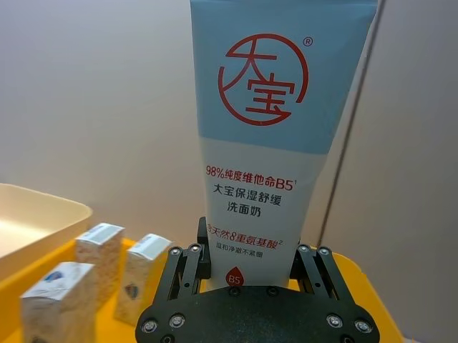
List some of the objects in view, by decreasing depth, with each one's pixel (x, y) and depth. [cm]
beige plastic bin: [33, 224], 52.8 cm
small rectangular package: [100, 246], 34.5 cm
small rectangular package: [145, 261], 33.7 cm
small rectangular package: [61, 307], 24.0 cm
small rectangular package: [273, 78], 7.8 cm

